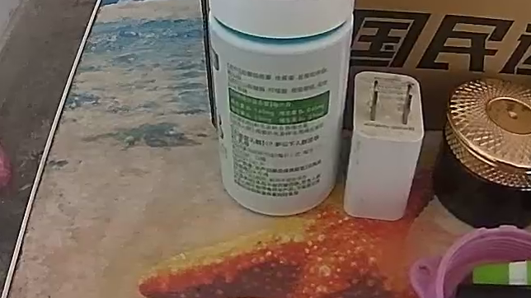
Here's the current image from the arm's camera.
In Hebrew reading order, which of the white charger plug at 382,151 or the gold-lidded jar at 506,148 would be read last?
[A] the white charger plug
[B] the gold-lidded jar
[A] the white charger plug

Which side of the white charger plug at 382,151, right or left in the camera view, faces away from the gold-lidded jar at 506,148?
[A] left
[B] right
[A] left

